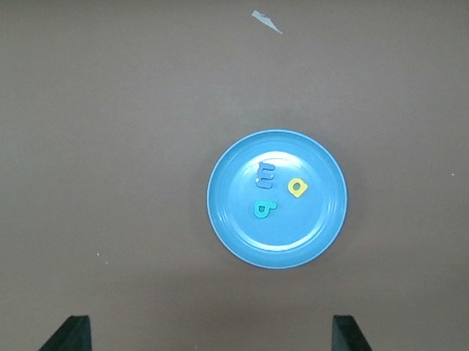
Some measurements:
The blue plate at x=241, y=229 is on the left or the right of the end effector? Reply in plain English. In this image, the blue plate at x=241, y=229 sits on the gripper's right.
What distance is the blue plate at x=241, y=229 from the camera at? Measure in cm. Reply in plain English. The depth of the blue plate at x=241, y=229 is 59.8 cm.
